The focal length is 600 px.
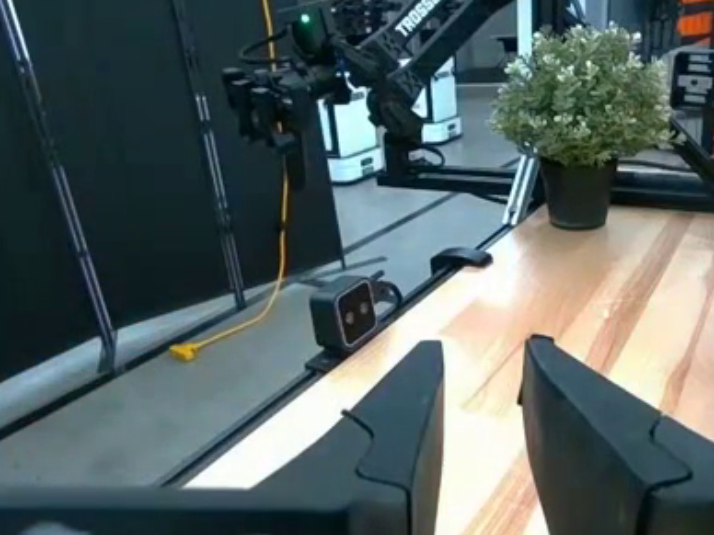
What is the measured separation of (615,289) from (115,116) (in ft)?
6.004

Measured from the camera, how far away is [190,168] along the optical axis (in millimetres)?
2168

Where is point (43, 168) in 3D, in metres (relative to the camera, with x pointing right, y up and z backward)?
(-0.927, 0.297, -1.858)

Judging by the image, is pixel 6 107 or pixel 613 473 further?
pixel 6 107

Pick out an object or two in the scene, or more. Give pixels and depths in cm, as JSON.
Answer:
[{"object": "plant", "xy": [580, 103], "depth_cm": 55.8}]

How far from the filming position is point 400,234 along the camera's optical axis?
3.175 m

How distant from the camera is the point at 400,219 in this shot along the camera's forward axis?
342.3 cm

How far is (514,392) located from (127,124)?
6.197 ft

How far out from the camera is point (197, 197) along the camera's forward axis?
221.1cm

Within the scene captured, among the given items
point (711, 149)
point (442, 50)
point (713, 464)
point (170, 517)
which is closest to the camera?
point (170, 517)

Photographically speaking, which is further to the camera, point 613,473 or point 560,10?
point 560,10

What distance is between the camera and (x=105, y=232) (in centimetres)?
202.0

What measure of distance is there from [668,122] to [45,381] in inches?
78.96

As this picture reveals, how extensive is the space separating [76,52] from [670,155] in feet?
5.771

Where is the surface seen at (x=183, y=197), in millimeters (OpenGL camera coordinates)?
(-609, 249, -2173)

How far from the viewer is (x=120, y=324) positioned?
2.117m

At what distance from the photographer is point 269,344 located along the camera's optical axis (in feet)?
7.280

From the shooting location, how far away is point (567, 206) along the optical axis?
2.117 ft
